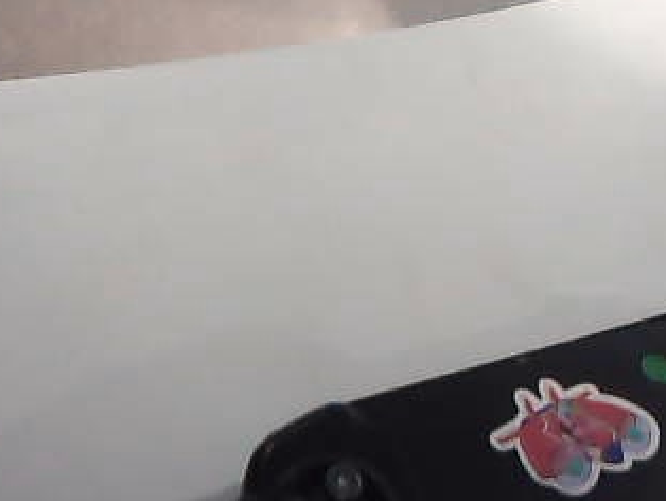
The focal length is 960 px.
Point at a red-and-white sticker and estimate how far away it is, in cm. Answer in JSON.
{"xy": [575, 434], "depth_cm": 27.7}
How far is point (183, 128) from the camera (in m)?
0.372
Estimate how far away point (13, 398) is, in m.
0.285
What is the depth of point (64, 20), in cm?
143.9
